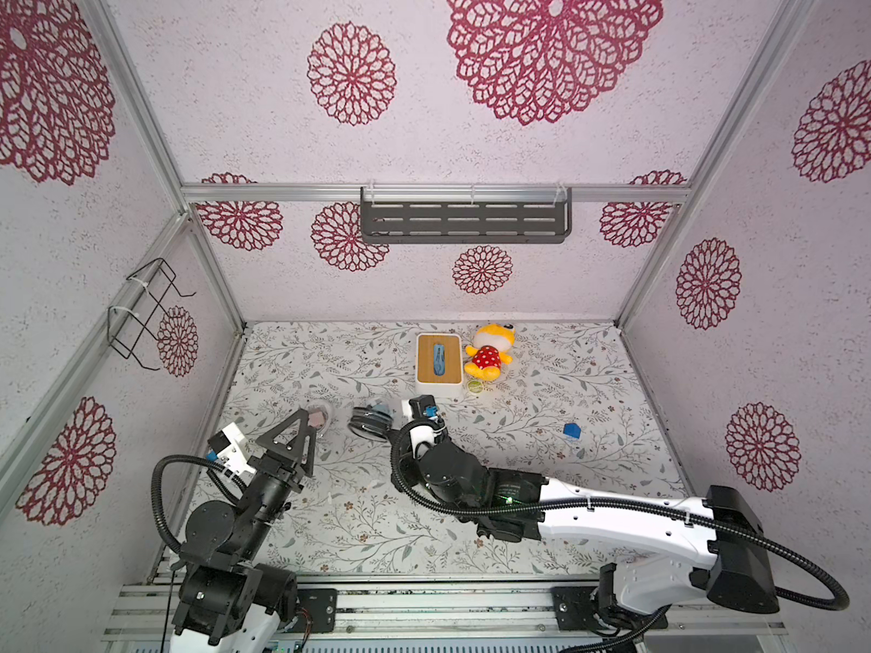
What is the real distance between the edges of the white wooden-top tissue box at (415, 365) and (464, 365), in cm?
12.8
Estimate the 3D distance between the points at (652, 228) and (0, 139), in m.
1.281
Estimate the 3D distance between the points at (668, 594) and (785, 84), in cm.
90.9
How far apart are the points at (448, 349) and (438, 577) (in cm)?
55.4
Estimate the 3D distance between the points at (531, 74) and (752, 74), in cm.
41.4
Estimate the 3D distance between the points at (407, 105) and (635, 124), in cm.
48.1
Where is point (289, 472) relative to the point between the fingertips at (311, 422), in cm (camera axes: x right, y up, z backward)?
-0.7, -5.5, 8.8
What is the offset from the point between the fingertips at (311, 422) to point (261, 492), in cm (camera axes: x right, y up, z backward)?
-4.9, -8.6, 7.8
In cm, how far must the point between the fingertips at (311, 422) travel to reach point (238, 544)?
19.8
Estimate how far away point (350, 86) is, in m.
0.795
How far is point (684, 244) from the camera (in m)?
1.018
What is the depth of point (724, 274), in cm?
88.6
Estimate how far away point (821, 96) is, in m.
0.673
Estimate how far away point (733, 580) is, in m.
0.414
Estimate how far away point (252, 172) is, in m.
0.921
